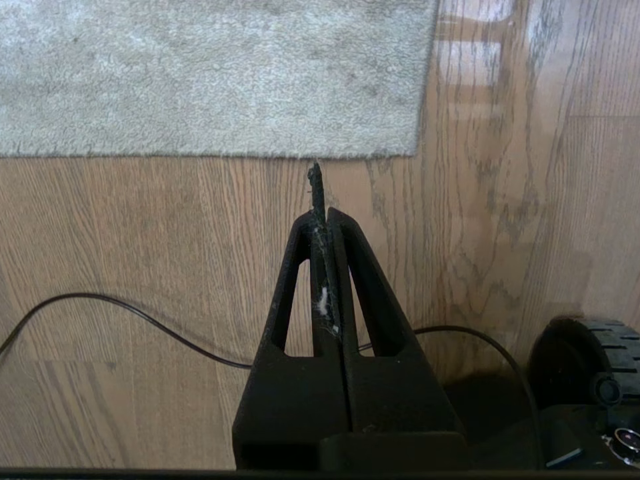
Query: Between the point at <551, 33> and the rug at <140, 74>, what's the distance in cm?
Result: 39.0 cm.
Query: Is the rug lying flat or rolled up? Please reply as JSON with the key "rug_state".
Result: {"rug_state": "flat"}
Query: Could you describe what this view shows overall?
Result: A black gripper points forward over a wood-grain floor, with a thin dark item between its fingers. A pale greyish rug lies ahead, a thin black cable curves across the floor, and a chunky black wheel is visible at the lower right.
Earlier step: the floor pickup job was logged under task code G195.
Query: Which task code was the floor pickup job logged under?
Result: The floor pickup job was logged under task code G195.
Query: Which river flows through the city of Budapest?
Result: The Danube flows through Budapest.
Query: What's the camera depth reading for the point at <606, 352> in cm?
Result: 45.2 cm.
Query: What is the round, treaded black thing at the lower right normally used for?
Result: It is a wheel, used for rolling along the ground.
